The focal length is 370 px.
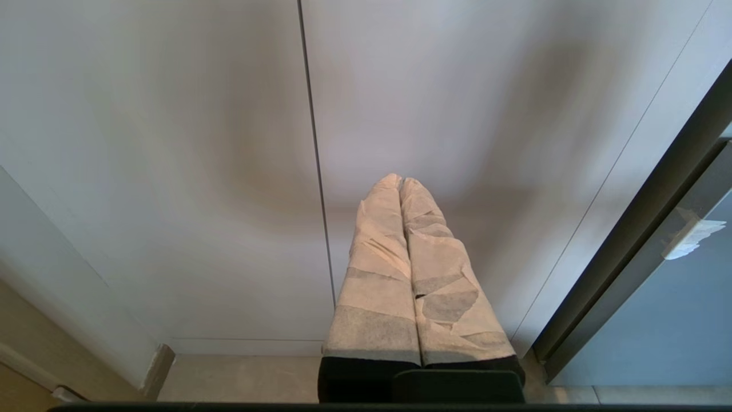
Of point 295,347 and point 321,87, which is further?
point 295,347

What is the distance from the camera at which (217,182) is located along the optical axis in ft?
1.820

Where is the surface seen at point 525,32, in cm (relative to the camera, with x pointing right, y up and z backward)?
(17.6, 19.5, -40.5)

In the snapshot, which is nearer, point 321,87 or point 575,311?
point 321,87

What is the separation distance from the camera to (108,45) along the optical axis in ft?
1.339

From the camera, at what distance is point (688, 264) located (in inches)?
22.75

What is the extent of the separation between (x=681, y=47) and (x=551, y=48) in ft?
0.494

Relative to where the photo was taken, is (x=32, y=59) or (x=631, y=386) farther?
(x=631, y=386)

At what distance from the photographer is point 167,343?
0.936m

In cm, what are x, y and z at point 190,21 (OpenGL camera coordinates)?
(-18.6, 20.0, -39.2)

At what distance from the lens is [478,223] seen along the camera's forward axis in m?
0.627

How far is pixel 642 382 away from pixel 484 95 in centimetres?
99.5

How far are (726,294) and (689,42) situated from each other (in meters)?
0.494

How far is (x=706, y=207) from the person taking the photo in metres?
0.500

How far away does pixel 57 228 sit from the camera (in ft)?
2.008

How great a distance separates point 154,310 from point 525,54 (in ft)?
2.813

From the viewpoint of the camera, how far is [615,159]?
53.3 centimetres

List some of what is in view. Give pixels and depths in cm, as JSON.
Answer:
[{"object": "cabinet doors", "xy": [229, 142], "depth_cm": 50.5}]
